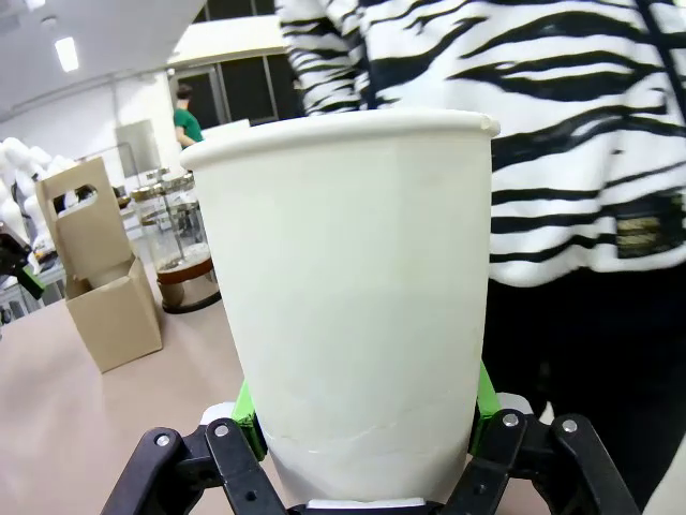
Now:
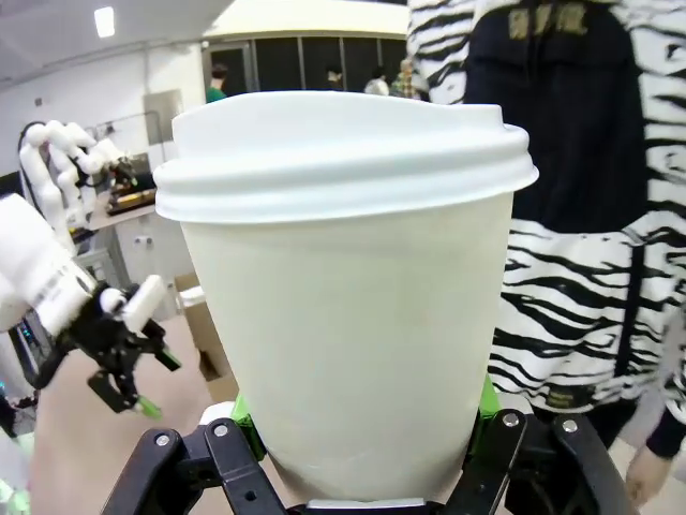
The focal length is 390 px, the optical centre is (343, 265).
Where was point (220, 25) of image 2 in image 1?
[182, 50]
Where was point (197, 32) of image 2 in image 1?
[161, 60]
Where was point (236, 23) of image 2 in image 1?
[197, 46]
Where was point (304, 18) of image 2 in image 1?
[267, 36]
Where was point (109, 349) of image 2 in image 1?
out of view
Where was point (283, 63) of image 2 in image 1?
[251, 83]
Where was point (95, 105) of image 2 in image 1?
[68, 142]
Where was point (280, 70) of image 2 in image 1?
[248, 90]
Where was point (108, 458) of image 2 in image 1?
out of view
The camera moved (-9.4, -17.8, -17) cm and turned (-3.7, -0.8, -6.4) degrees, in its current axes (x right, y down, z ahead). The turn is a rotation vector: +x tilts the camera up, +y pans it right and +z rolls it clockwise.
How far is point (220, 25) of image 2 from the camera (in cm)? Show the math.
In image 1: (182, 50)
Lens distortion: too large to triangulate
Estimated depth ≈ 504.7 cm
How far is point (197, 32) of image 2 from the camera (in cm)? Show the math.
In image 1: (161, 60)
Lens distortion: too large to triangulate
Estimated depth ≈ 492.4 cm
